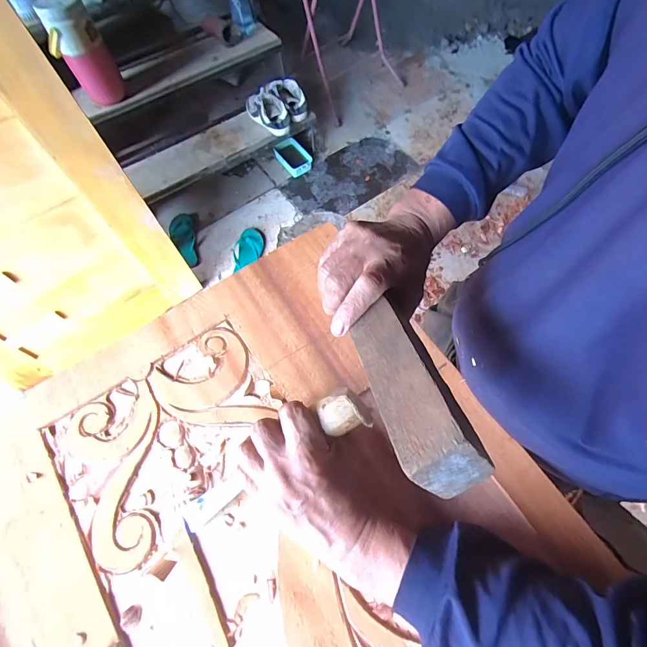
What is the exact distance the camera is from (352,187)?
1687 mm

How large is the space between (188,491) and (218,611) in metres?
0.107

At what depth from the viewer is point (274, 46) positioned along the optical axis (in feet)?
4.756

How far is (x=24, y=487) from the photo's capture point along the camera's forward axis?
375mm

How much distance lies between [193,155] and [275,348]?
1.270m

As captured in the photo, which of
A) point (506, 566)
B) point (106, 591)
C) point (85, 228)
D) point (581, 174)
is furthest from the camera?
point (85, 228)

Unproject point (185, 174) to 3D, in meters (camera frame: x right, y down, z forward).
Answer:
(-0.507, -0.546, 1.399)

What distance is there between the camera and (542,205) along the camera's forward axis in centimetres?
28.8

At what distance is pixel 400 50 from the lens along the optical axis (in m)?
1.983

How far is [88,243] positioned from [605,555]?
1.264 metres

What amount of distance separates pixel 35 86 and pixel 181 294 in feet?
2.312

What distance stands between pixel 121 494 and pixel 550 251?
43.8 cm

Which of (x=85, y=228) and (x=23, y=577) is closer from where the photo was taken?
(x=23, y=577)

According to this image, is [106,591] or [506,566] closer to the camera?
[506,566]

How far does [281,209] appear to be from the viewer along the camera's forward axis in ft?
5.330

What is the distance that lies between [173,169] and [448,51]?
164.6cm

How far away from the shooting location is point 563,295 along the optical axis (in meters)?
0.252

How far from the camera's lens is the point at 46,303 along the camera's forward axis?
3.625 feet

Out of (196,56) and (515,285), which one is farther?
(196,56)

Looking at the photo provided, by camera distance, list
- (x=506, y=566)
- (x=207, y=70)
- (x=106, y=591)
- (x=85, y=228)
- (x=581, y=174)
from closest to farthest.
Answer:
(x=581, y=174) → (x=506, y=566) → (x=106, y=591) → (x=85, y=228) → (x=207, y=70)

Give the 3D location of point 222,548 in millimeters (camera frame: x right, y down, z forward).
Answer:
(-95, 214, 355)

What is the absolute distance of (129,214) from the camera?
1089mm

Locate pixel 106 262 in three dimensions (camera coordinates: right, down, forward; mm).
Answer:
(-648, -183, 1146)
